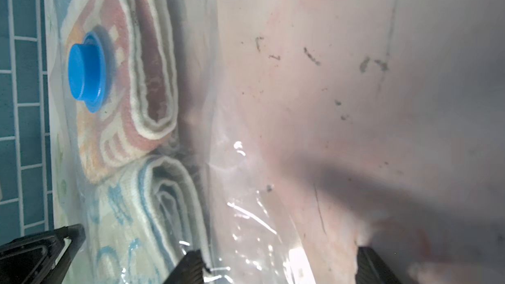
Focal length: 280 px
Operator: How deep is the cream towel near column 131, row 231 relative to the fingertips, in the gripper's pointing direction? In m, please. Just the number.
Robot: 0.063
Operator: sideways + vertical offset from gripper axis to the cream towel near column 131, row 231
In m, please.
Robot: left: 0.094; down: 0.062
